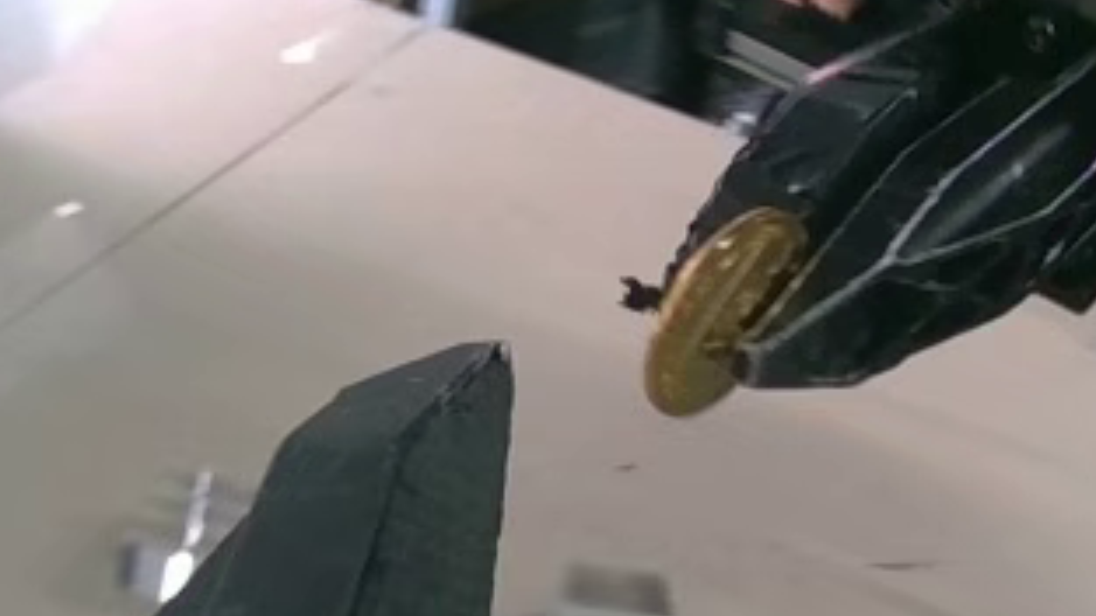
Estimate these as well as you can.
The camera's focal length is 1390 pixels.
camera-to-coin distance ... 15 centimeters
